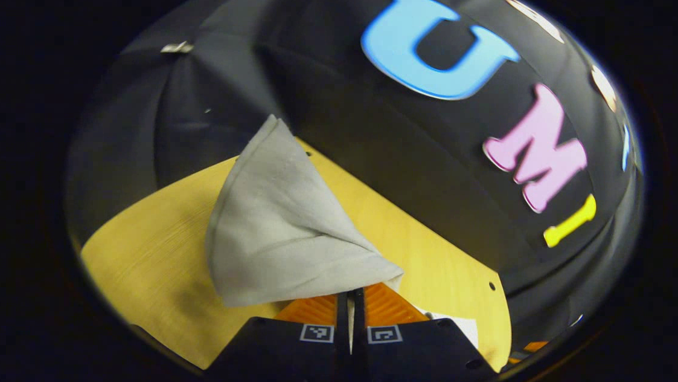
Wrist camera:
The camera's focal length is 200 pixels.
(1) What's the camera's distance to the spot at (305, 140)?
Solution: About 63cm.
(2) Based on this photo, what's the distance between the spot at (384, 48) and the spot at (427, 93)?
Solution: About 15cm.
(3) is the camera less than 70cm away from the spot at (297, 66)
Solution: Yes.
